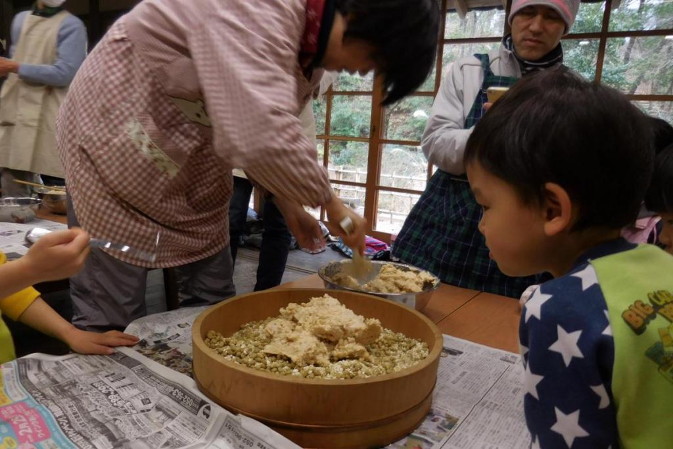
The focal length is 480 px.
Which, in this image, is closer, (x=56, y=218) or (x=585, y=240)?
(x=585, y=240)

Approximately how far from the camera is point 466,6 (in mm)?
3516

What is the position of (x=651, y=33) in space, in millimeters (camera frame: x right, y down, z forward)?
(1952, -1180, 2953)

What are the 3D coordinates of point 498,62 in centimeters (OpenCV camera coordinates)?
(50, -50, 146)

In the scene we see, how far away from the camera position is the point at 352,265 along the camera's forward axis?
118cm

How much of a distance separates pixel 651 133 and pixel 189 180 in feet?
2.87

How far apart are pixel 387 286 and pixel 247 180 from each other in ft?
4.16

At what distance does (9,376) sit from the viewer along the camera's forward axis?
744mm

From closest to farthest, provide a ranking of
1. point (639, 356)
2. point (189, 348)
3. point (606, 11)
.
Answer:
point (639, 356) < point (189, 348) < point (606, 11)

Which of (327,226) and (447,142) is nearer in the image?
(327,226)

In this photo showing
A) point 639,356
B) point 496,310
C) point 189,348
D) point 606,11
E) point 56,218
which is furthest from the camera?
point 606,11

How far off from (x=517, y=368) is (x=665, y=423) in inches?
16.8

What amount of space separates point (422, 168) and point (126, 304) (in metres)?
3.07

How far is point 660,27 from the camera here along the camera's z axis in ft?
9.59

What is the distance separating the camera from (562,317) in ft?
1.62

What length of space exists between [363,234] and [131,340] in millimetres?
487

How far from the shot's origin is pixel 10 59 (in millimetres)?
2104

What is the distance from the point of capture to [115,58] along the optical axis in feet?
3.12

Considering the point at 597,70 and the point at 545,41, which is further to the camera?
the point at 597,70

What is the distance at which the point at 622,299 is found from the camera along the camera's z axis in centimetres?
49

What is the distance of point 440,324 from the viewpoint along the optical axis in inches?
43.4

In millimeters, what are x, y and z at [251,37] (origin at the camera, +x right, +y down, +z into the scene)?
(-132, -289, 739)

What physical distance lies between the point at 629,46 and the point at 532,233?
10.3ft
